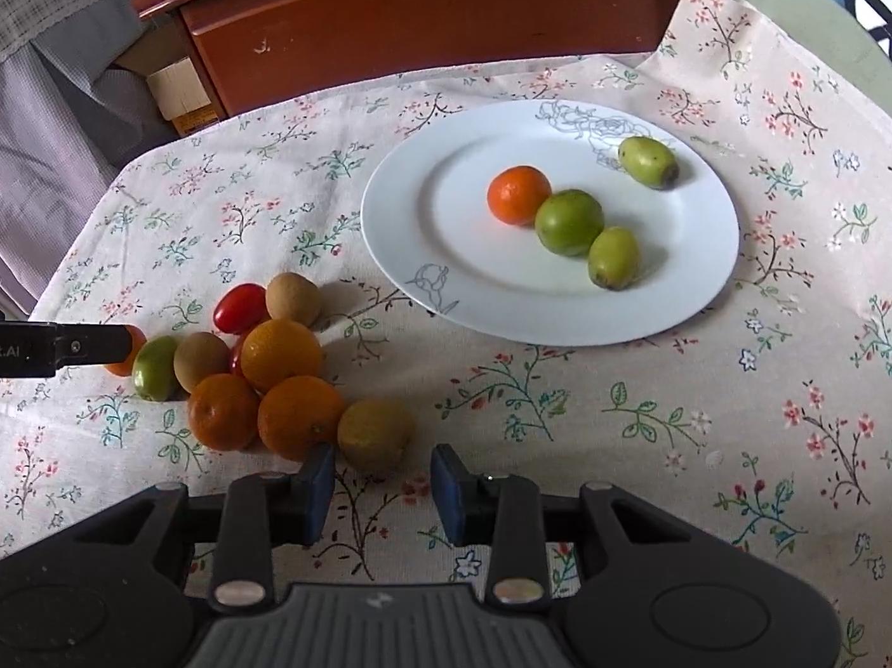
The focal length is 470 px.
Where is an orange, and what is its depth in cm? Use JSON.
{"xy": [301, 417], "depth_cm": 17.0}
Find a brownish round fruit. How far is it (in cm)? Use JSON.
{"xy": [374, 434], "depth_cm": 16.2}
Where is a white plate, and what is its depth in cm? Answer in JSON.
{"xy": [449, 271], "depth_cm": 21.4}
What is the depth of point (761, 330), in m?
0.159
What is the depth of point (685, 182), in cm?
21.2
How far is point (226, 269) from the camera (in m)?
0.275
